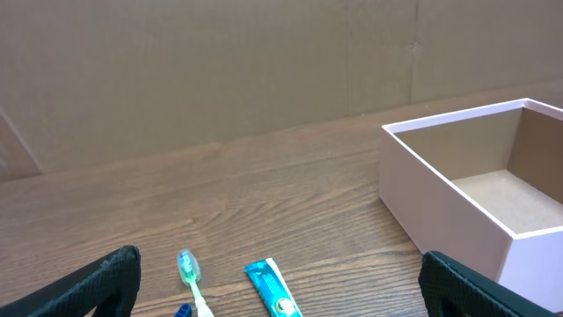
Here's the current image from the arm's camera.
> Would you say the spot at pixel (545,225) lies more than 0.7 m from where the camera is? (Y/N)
N
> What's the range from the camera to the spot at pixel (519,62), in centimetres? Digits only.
64.2
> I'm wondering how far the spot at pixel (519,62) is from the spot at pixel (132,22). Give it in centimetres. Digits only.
81.0
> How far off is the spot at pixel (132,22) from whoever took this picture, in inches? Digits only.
18.9
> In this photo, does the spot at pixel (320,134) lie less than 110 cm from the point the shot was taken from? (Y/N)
Y
